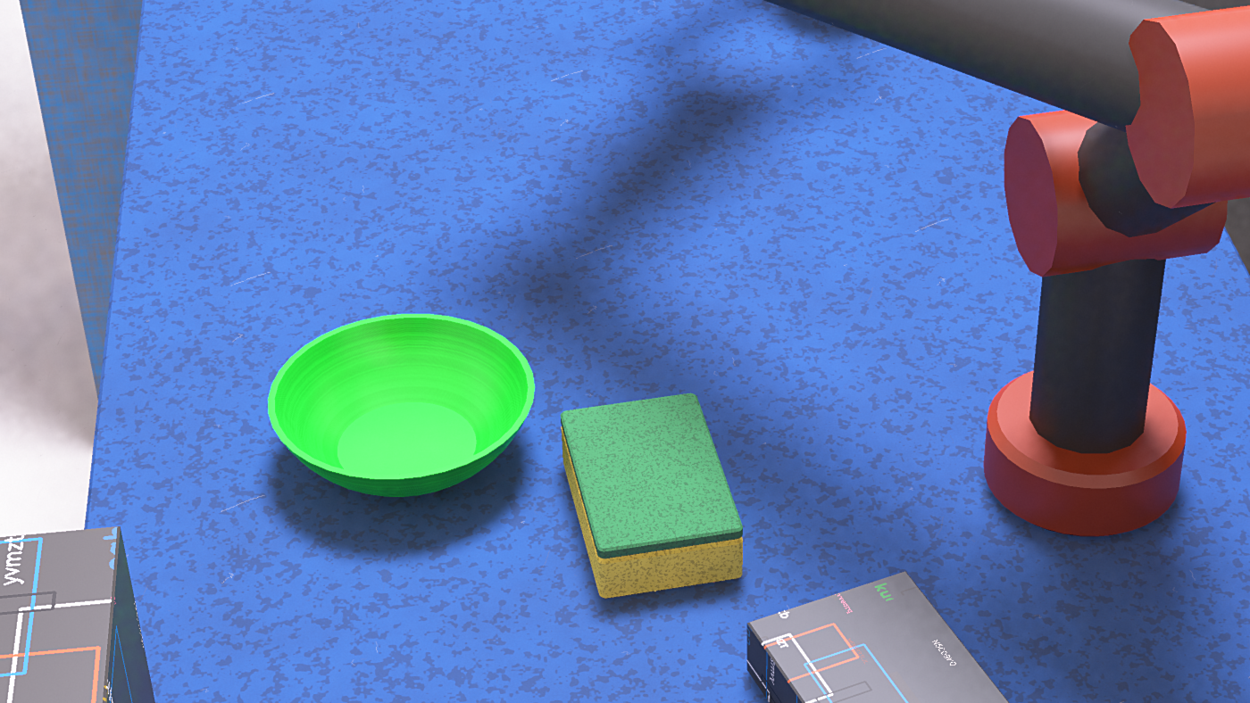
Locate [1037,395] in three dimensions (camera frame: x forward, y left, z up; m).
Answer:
(1.072, -0.178, -0.019)

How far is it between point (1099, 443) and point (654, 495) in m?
0.192

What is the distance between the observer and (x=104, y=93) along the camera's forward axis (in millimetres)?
2181

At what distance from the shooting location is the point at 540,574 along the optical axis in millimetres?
1069

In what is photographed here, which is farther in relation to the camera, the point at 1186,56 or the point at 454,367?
the point at 454,367

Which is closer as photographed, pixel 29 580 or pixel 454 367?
pixel 29 580

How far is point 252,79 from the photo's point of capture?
1402mm

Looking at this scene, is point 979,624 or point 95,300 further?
point 95,300

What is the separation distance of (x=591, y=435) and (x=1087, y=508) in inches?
8.54

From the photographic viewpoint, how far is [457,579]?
1.068 meters

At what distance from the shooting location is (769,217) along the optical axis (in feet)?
4.200

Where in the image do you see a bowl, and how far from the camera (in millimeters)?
(402, 402), 1159 millimeters

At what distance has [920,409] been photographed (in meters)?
1.152

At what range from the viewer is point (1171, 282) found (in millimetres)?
1226

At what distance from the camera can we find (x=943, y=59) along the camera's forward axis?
37.69 inches

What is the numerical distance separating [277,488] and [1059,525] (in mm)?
347

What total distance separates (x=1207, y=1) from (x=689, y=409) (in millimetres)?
819

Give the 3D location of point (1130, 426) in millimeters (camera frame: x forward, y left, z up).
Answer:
(1066, -217, -32)
